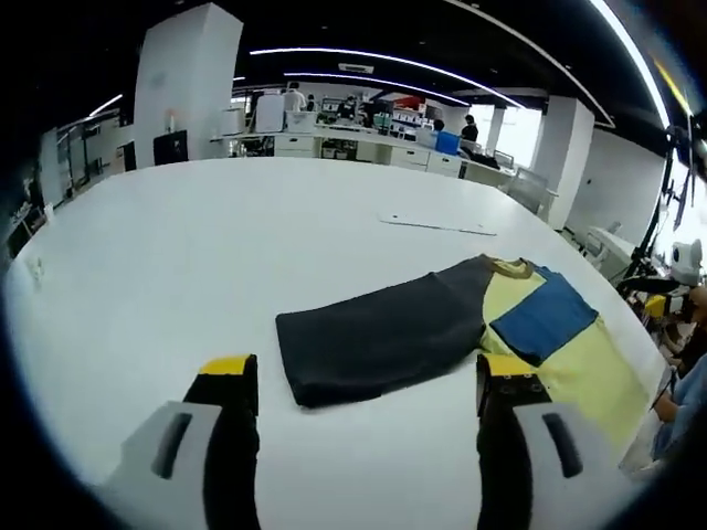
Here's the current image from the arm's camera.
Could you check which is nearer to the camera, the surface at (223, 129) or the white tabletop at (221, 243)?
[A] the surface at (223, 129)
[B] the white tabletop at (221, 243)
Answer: B
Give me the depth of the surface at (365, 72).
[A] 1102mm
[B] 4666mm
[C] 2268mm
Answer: B
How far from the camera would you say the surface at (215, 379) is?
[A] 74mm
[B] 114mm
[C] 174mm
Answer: A
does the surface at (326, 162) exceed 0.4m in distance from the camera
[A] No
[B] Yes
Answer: B
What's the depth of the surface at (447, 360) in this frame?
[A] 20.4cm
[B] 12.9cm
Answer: A
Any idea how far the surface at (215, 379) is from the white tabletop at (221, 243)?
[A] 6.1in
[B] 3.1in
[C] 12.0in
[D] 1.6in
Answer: C
